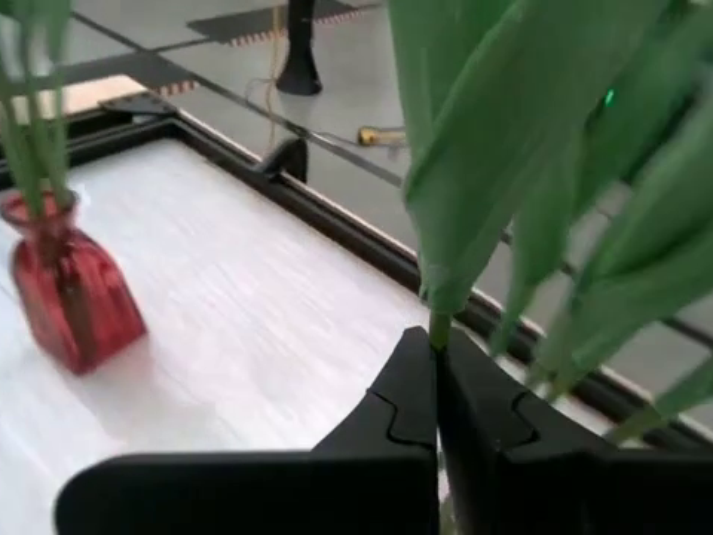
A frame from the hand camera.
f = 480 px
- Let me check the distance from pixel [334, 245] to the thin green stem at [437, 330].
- 34.6 cm
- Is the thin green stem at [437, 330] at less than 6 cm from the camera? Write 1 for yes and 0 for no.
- 0
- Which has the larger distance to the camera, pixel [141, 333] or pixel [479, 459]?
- pixel [141, 333]
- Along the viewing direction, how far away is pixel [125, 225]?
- 43.3 cm
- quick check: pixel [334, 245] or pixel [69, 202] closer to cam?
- pixel [69, 202]
